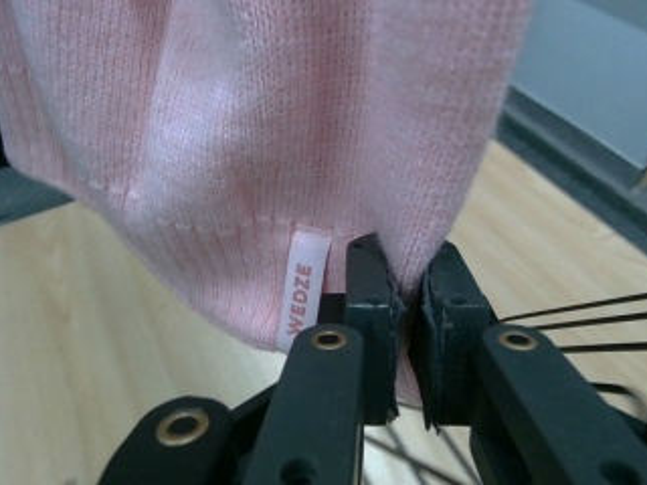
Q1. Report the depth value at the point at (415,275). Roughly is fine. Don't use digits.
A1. Nine centimetres

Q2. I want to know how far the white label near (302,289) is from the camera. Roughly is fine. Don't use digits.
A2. Fourteen centimetres

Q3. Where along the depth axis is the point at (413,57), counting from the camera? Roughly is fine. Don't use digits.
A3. Seven centimetres

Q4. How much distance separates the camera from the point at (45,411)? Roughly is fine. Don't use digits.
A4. Thirty-two centimetres

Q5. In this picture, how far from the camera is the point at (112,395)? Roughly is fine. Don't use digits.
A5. Thirty-three centimetres

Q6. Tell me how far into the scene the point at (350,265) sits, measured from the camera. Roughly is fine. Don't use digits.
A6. Ten centimetres

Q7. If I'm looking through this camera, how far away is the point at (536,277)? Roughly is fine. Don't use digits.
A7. Thirty-eight centimetres

